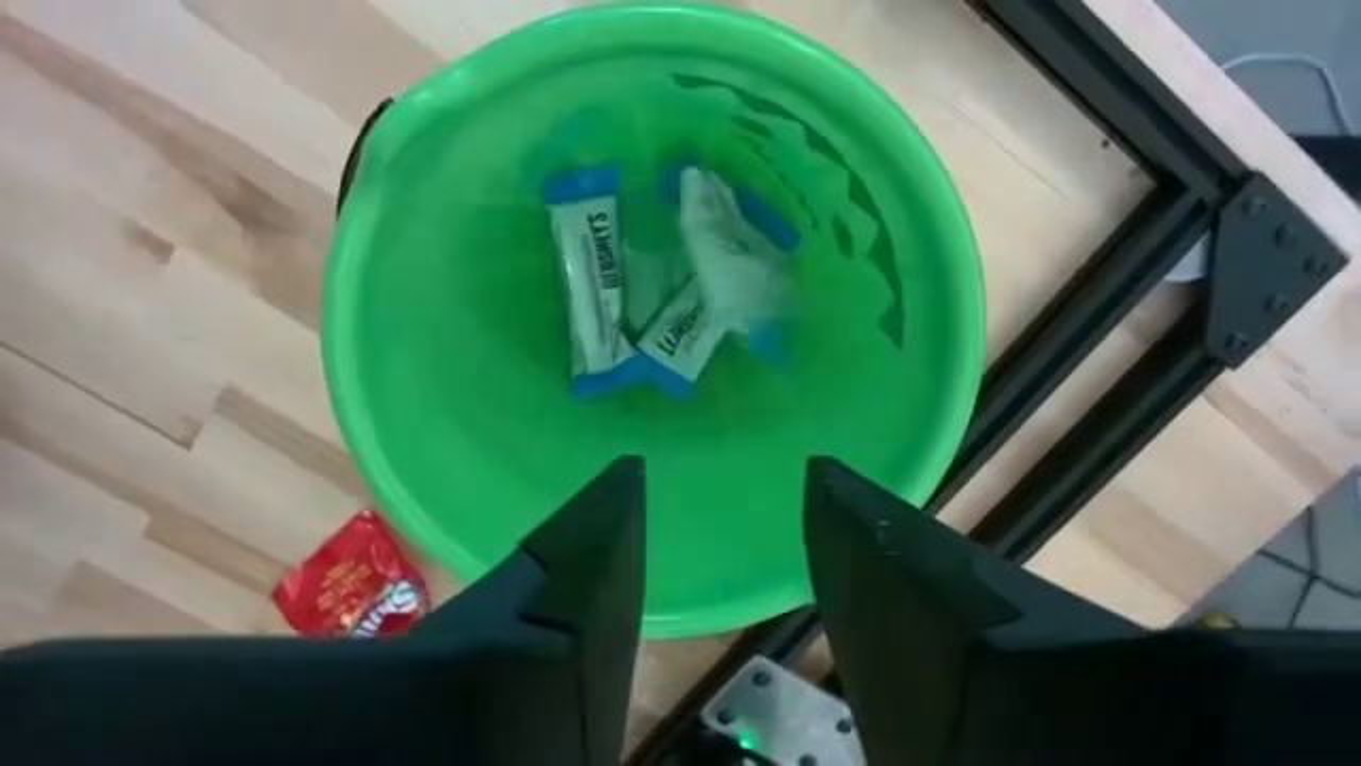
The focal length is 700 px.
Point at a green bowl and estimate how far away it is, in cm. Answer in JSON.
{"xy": [426, 460], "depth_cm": 19.8}
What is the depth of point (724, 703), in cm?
35.3
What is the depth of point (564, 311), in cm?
29.1
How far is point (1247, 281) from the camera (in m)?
0.286
